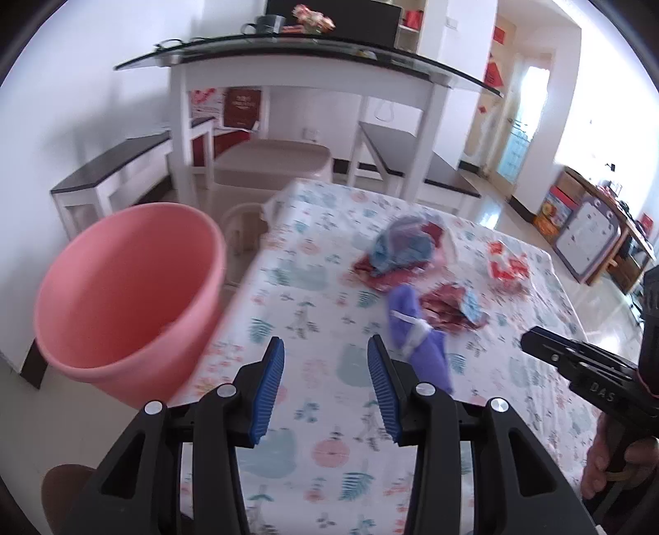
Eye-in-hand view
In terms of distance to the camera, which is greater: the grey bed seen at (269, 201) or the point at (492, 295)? Grey bed not visible
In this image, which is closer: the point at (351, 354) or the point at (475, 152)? The point at (351, 354)
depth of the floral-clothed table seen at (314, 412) 15.9 cm
